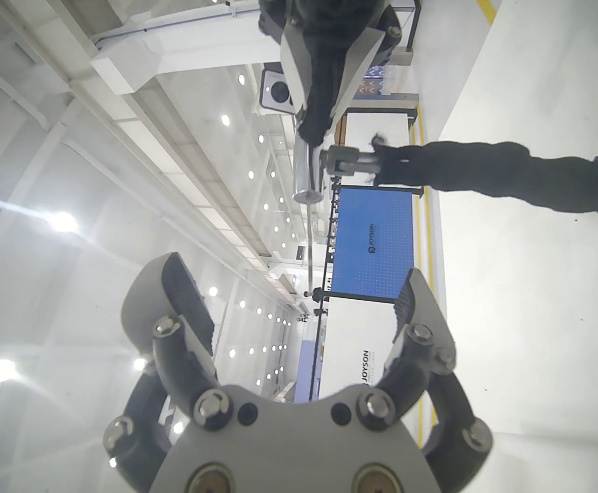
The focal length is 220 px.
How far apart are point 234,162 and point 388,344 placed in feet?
16.839

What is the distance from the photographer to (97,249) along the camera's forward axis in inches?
143.34

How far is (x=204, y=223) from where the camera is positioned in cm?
568.5

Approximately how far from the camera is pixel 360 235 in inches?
111.16

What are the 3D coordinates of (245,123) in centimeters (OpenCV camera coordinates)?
(-122.7, -327.8, 537.2)

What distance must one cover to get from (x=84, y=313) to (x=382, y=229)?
4.678 meters

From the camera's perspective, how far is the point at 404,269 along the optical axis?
8.581ft

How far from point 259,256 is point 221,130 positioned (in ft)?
10.869

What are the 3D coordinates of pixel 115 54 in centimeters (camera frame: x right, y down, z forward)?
(-291.7, -327.8, 326.7)

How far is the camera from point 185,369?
0.220 feet

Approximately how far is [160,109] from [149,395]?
5.657m

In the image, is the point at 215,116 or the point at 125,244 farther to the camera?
the point at 215,116

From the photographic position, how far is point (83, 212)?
3.532 m

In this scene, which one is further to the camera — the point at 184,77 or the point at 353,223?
the point at 184,77

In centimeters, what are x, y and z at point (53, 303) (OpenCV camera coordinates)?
(-358.6, 68.8, 305.3)

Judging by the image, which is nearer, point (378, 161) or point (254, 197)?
point (378, 161)

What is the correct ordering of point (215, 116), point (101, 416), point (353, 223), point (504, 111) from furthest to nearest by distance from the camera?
point (215, 116), point (101, 416), point (353, 223), point (504, 111)

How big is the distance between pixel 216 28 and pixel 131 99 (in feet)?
6.294

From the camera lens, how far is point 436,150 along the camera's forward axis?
0.379 ft

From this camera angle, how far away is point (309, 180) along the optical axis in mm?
127

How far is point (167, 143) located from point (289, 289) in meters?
4.697

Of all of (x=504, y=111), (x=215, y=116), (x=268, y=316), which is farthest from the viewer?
(x=268, y=316)

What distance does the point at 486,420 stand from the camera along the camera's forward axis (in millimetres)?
309
